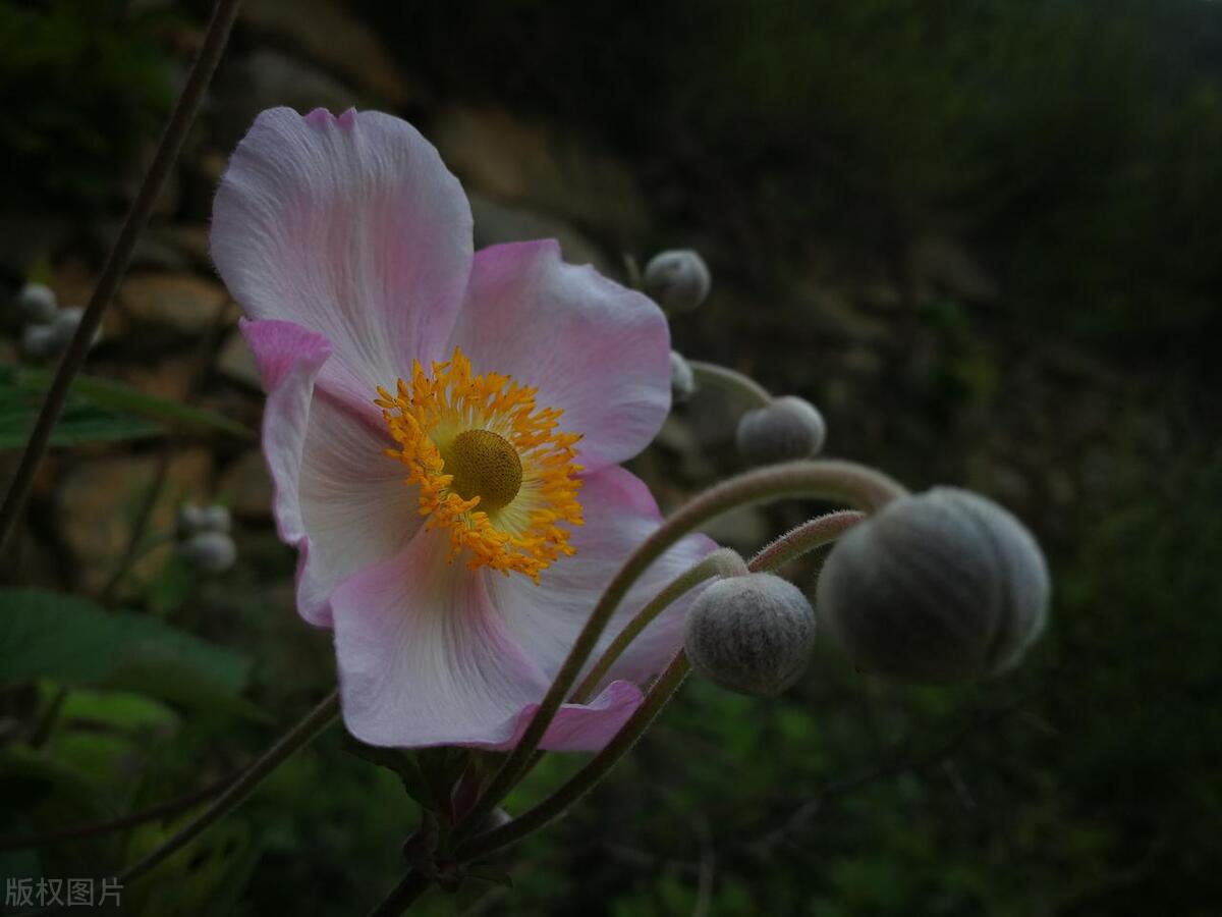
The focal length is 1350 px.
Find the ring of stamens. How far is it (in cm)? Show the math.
Position in the image: (487, 465)
Endpoints: (413, 365), (557, 557)
Apparent size = sqrt((557 - 413)^2 + (557 - 365)^2) = 240 px
Actual size ≈ 2.4 cm
Distance = focal length * actual size / apparent size = 1350 * 2.4 / 240 = 13.5 cm
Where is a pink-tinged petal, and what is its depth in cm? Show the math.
Position in the image: (325, 471)
Endpoints: (281, 322), (330, 623)
Apparent size = sqrt((330 - 281)^2 + (623 - 322)^2) = 305 px
Actual size ≈ 2.7 cm
Distance = focal length * actual size / apparent size = 1350 * 2.7 / 305 = 12.0 cm
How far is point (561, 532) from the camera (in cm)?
12.9
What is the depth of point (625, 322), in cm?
13.2
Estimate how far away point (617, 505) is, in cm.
13.2
